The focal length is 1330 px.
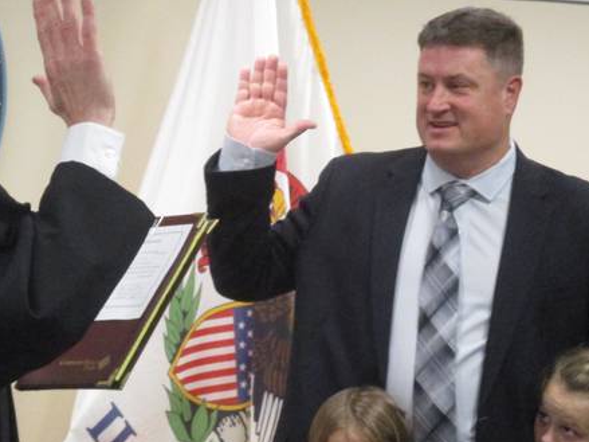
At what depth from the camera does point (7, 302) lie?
5.25 ft

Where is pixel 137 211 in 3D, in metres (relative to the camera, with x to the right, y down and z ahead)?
(-0.21, -0.01, 1.77)

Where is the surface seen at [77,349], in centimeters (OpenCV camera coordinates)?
(-34, 20, 204)

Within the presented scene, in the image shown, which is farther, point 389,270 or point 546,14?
point 546,14

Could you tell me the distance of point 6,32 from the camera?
321 cm

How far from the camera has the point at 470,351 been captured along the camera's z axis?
239 centimetres

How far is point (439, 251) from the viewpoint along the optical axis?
8.02ft

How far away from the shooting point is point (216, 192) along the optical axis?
2377mm

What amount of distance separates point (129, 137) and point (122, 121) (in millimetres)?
50

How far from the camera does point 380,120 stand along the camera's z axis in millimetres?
3904

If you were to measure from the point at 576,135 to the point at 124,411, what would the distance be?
6.18 ft

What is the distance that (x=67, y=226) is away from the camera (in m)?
1.70

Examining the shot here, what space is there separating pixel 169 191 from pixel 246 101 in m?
0.78

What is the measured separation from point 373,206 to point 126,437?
0.97 metres

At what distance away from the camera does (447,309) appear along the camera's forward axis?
2.41m

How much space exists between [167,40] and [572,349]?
1532 mm

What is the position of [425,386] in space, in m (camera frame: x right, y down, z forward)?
(0.24, 0.30, 2.41)

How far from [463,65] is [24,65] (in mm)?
1227

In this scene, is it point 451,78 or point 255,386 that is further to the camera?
point 255,386

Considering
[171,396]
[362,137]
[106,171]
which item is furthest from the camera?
[362,137]

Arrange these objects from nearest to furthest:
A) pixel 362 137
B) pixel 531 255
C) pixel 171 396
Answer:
pixel 531 255 → pixel 171 396 → pixel 362 137

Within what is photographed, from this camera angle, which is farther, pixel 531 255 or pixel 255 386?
pixel 255 386

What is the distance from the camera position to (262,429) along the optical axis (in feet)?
10.2
